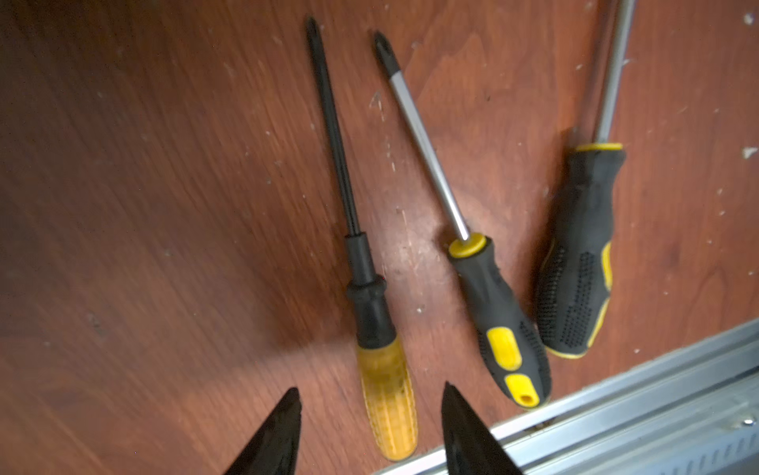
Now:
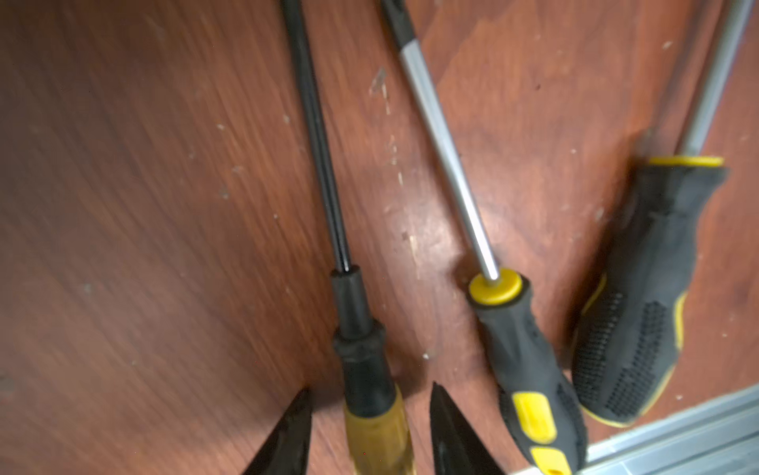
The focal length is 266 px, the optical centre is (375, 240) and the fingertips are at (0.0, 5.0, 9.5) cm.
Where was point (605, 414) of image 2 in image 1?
[561, 348]
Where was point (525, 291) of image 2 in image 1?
[488, 245]
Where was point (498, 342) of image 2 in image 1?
[472, 288]
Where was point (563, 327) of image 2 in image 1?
[528, 286]
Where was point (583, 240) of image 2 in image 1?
[536, 213]
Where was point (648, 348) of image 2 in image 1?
[584, 287]
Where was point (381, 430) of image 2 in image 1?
[385, 358]
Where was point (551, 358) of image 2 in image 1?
[514, 301]
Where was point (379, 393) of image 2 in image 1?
[383, 329]
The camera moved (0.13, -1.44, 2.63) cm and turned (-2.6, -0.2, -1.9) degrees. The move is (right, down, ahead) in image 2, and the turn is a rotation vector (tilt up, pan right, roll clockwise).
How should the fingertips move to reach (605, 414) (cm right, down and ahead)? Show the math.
Match in image 1: (561, 348)
Lens distortion: small
Corrected for the turn = (561, 348) rotated by (2.6, 0.2, 1.9) degrees = (556, 340)
Disparity in y = 340 − 414 = -74 px
Pixels from centre = 340 − 240 = 100 px
Depth = (focal length × move down − pixels from centre × move ahead) ÷ disparity = (266 × (-1.44) − 100 × 2.63) ÷ (-74) = (-383.04 − 263) ÷ (-74) = -646.04 ÷ (-74) = 8.7 cm
Right of the camera ≈ 7.6 cm
Down from the camera ≈ 5.4 cm
From the fingertips = (right, down, depth) − fingertips = (7.6, 5.4, 8.7) − (0.0, 5.0, 9.5) = (7.6, 0.4, -0.8) cm
Would the fingertips close on that exact spot? no
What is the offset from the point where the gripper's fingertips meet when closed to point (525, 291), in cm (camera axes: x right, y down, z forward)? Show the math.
Match in image 1: (488, 245)
Lens distortion: small
Corrected for the turn = (488, 245) rotated by (2.6, 0.2, 1.9) degrees = (489, 237)
Disparity in y = 237 − 291 = -54 px
Pixels from centre = 237 − 240 = -3 px
Depth = (focal length × move down − pixels from centre × move ahead) ÷ disparity = (266 × (-1.44) − (-3) × 2.63) ÷ (-54) = (-383.04 − (-7.89)) ÷ (-54) = -375.15 ÷ (-54) = 6.9 cm
Right of the camera = (x − centre x) × depth ÷ focal length = (525 − 375) × 6.9 ÷ 266 = 3.9 cm
Down from the camera = (y − centre y) × depth ÷ focal length = (291 − 240) × 6.9 ÷ 266 = 1.3 cm
From the fingertips = (right, down, depth) − fingertips = (3.9, 1.3, 6.9) − (0.0, 5.0, 9.5) = (3.9, -3.7, -2.6) cm
Would the fingertips close on that exact spot? no
